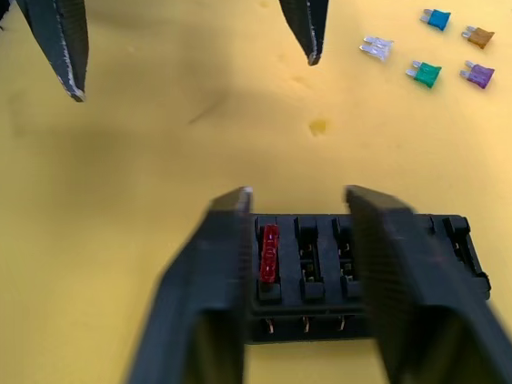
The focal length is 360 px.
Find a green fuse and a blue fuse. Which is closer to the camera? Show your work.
Green fuse: pixel (426, 74), depth ~ 21.4 cm
Blue fuse: pixel (437, 18), depth ~ 24.1 cm
Compare the depths: 21.4 < 24.1
Closer: green fuse
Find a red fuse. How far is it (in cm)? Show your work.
Pixel: (270, 232)
Edge pixels: (267, 283), (271, 225)
Apparent span = sqrt((271 - 267)**2 + (283 - 225)**2) = 58 px
True span ~ 2.1 cm
Distance = focal length * true span / apparent span = 360 * 2.1 / 58 = 13.0 cm
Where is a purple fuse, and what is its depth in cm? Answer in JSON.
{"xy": [480, 75], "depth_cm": 21.9}
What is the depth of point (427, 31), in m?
0.24
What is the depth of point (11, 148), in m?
0.16
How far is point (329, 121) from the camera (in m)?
0.19
